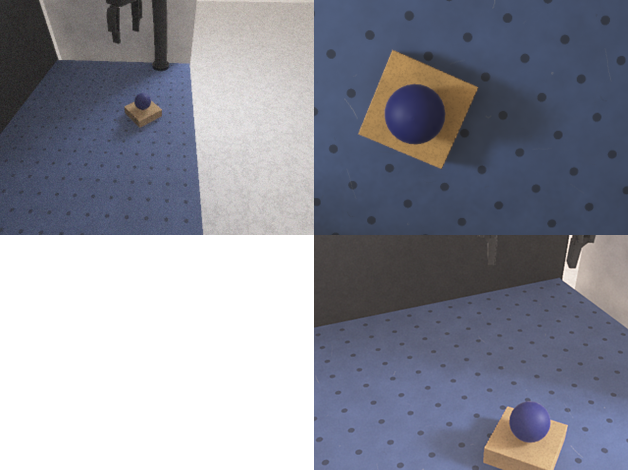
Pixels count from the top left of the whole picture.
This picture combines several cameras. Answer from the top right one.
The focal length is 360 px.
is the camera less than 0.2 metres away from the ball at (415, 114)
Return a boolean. false
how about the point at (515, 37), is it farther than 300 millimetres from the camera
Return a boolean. true
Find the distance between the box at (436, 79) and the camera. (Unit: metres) 0.421 metres
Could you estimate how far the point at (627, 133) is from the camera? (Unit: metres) 0.488 metres
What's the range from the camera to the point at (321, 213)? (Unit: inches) 18.4 inches
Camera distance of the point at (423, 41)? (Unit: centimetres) 44.9 centimetres
